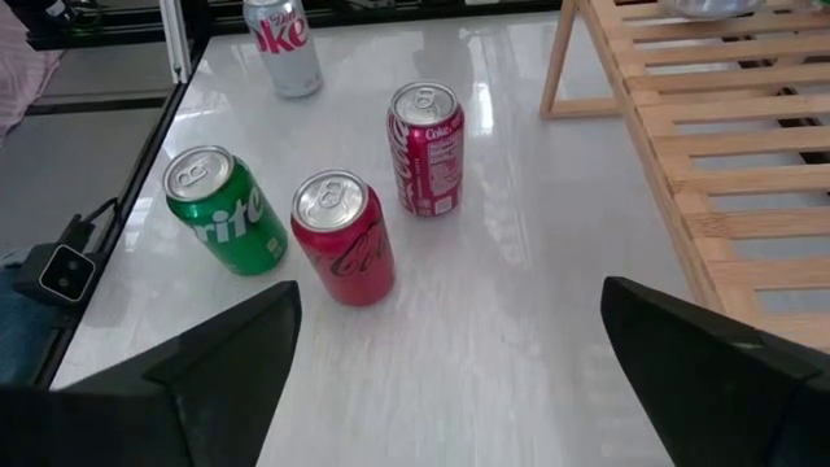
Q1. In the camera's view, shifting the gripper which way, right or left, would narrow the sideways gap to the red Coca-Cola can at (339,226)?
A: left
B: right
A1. A

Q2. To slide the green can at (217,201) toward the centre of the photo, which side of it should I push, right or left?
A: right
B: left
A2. B

